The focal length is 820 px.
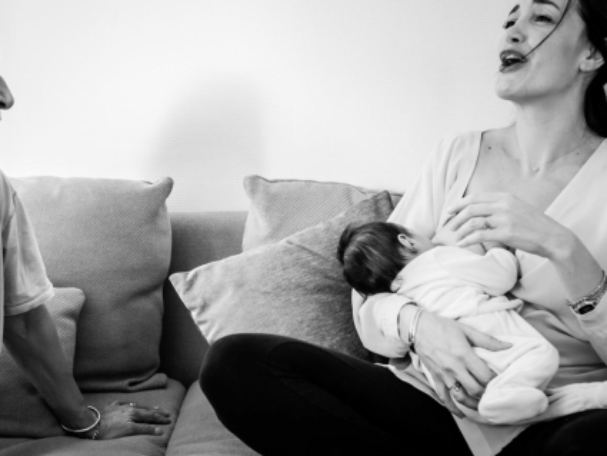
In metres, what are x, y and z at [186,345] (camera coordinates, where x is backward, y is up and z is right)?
(-2.12, -0.31, -0.31)

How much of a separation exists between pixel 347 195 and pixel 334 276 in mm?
306

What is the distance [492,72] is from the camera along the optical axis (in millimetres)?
2293

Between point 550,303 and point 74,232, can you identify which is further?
point 74,232

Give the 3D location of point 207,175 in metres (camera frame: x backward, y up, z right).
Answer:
(-2.35, 0.15, -0.28)

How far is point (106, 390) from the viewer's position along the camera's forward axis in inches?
77.1

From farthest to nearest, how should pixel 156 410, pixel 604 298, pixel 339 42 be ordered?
pixel 339 42, pixel 156 410, pixel 604 298

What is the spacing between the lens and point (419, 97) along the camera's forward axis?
2305 mm

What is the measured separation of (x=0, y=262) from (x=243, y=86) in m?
1.02

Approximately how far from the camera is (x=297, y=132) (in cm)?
232

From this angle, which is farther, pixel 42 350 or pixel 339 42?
pixel 339 42

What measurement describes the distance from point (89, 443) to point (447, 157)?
101cm

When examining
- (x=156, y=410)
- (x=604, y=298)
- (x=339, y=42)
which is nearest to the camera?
(x=604, y=298)

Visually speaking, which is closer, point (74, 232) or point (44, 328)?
point (44, 328)

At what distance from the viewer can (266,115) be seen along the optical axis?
2318 mm

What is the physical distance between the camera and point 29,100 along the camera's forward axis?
232 cm

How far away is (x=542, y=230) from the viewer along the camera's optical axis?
1.49 metres

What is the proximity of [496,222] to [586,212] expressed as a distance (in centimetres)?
29

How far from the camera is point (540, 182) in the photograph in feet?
5.94

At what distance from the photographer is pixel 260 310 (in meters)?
1.83

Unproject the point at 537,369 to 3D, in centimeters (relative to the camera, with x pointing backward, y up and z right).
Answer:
(-138, -23, 39)

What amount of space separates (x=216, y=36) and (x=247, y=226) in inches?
22.8

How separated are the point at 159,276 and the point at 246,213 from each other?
12.4 inches
